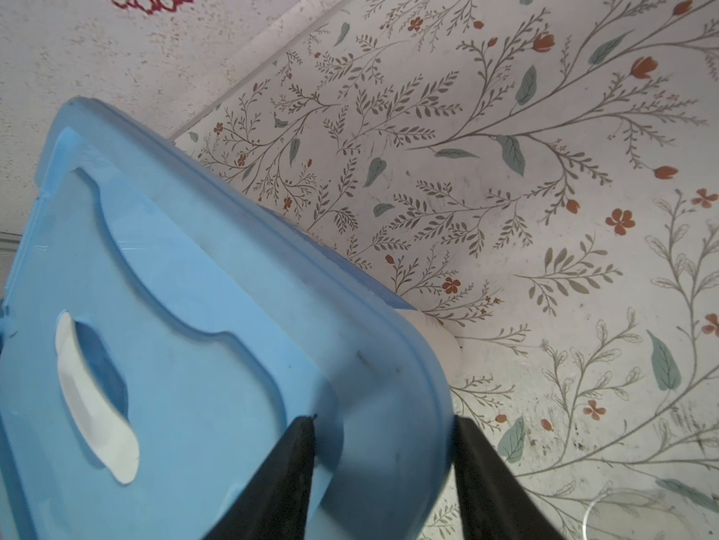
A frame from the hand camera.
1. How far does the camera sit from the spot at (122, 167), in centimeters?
16.6 cm
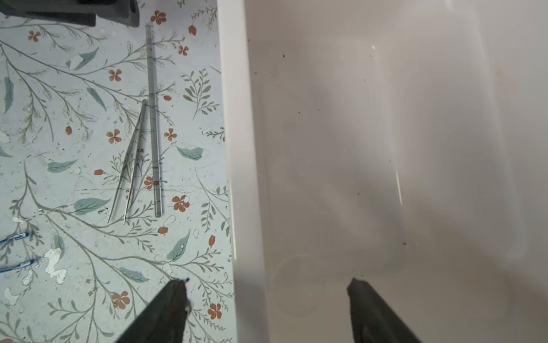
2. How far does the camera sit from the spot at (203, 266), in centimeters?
26.6 cm
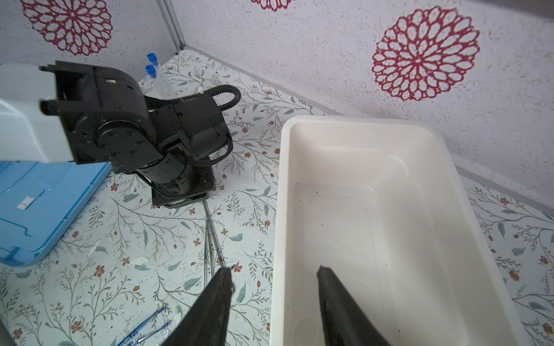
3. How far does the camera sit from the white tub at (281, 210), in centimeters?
23.3 cm
